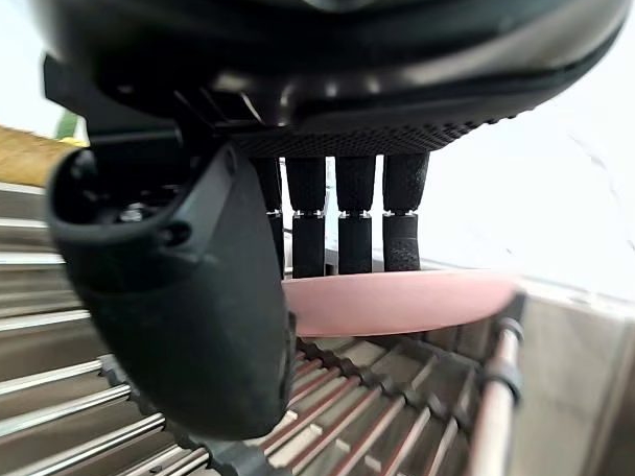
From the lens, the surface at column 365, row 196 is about 13 cm away.
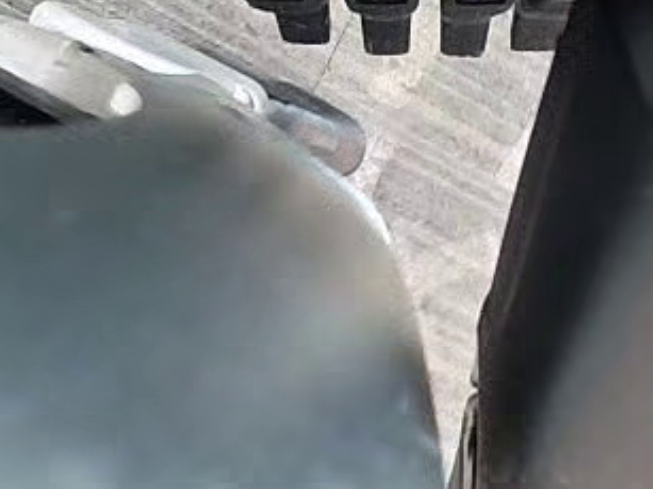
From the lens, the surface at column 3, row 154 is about 9 cm away.
